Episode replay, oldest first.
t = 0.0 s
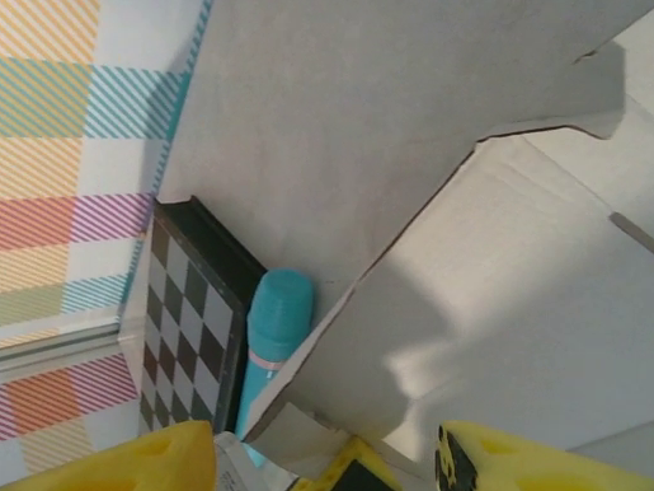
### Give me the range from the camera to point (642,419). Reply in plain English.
Roughly 206 mm.

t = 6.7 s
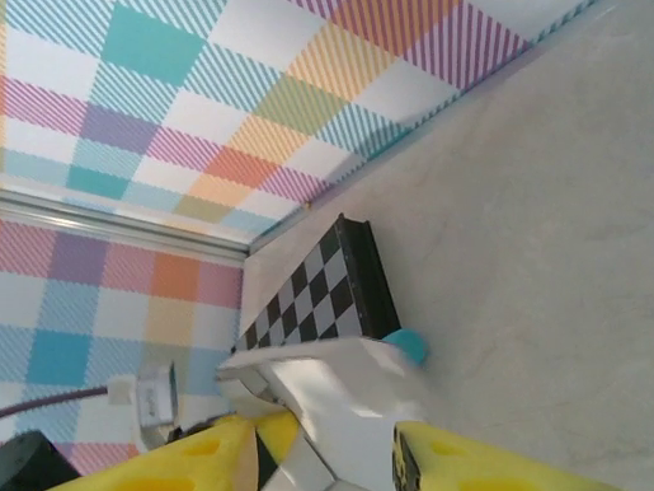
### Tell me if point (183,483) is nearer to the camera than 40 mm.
No.

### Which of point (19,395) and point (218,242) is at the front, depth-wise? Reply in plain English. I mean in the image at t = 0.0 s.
Point (218,242), I think.

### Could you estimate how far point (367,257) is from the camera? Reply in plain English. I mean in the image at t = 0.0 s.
Roughly 320 mm from the viewpoint.

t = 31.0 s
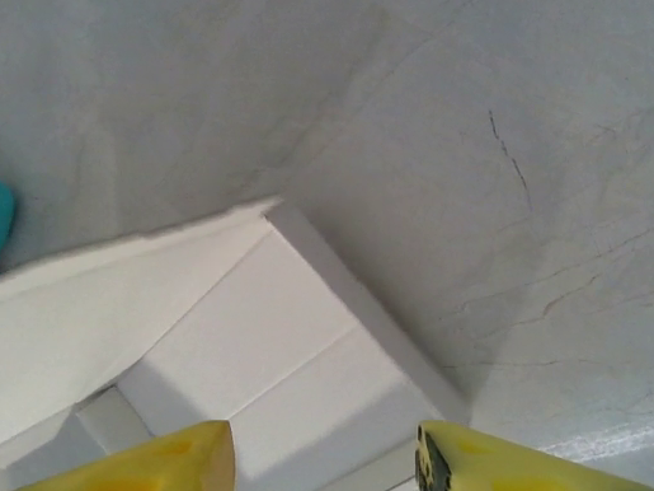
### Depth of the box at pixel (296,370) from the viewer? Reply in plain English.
272 mm or so.

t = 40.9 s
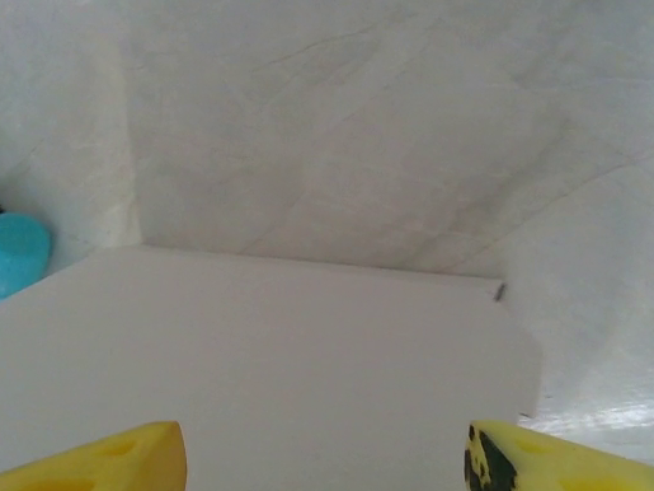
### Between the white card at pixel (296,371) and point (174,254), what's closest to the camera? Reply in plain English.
I'd say the white card at pixel (296,371).

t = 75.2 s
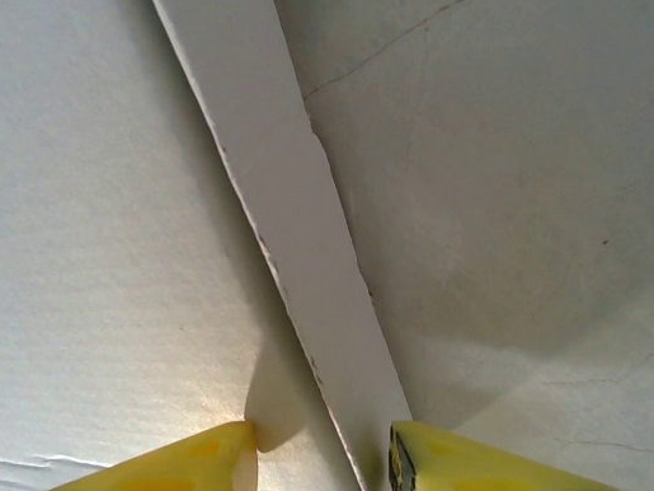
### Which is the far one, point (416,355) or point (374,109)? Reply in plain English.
The farther one is point (416,355).

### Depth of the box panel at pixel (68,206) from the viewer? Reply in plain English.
95 mm or so.

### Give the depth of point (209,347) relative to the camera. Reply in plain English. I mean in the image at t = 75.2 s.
97 mm or so.

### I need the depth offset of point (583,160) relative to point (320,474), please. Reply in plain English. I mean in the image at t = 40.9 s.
Approximately 62 mm.

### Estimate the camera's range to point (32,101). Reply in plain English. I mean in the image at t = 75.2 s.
Close to 85 mm.

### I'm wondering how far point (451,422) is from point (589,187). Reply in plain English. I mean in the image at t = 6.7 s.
Best guess: 235 mm.

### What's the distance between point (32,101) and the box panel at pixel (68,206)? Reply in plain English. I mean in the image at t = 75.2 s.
~20 mm

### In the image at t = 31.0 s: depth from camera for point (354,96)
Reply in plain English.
243 mm.

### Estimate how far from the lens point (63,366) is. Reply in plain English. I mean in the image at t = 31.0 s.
Its depth is about 224 mm.

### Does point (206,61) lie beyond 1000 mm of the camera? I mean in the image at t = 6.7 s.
No.

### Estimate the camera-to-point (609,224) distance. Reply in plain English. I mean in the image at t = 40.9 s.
Approximately 181 mm.

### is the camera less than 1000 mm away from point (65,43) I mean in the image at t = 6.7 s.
Yes.

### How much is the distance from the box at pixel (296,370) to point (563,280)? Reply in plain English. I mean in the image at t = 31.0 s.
Close to 142 mm.

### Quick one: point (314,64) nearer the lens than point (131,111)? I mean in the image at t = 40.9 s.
Yes.

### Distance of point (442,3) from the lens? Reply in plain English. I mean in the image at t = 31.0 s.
I'd estimate 219 mm.

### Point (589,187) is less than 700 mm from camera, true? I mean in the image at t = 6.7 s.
Yes.

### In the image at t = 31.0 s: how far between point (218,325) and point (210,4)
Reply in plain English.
Somewhere around 176 mm.

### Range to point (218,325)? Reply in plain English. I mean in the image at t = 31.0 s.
Point (218,325) sits about 283 mm away.

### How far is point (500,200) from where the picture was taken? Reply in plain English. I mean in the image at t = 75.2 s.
That's 85 mm.

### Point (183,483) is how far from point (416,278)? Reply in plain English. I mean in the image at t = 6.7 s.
About 483 mm, straight-line.

